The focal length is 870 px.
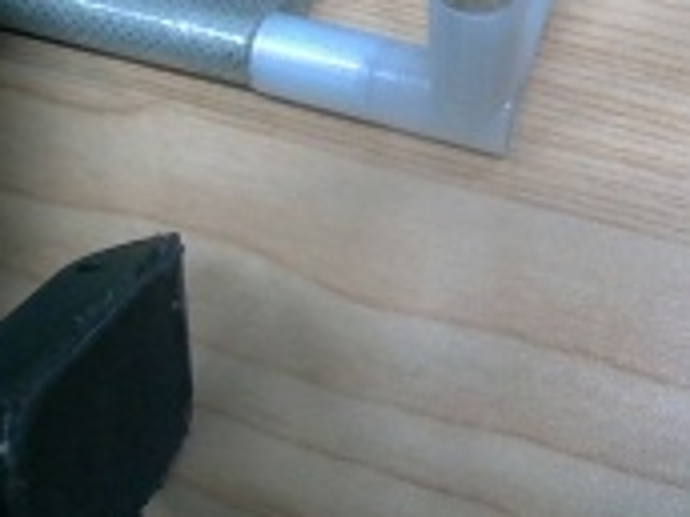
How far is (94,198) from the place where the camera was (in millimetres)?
122

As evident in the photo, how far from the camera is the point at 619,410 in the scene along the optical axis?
10.2 cm

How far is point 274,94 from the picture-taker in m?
0.124

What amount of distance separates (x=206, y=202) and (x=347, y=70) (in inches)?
1.02

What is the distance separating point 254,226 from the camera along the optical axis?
0.118 meters

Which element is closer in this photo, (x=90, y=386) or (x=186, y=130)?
(x=90, y=386)

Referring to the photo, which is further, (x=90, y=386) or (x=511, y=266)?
(x=511, y=266)

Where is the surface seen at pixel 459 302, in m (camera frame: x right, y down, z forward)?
(0.015, 0.006, 0.110)

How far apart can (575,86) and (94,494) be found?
86 millimetres

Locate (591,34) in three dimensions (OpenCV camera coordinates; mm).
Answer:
(37, -34, 127)

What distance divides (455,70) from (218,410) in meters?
0.050

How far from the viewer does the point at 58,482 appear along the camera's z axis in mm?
67

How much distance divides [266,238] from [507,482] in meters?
0.044

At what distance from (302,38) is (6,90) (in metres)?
0.045

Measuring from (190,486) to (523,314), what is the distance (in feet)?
0.147

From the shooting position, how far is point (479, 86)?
107 mm

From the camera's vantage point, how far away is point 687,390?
0.102 meters

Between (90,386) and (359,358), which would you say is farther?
(359,358)

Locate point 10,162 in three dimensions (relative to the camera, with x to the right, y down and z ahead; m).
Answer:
(-0.046, -0.013, 0.125)

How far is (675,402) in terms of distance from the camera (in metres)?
0.102

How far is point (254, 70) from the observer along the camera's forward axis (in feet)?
0.400
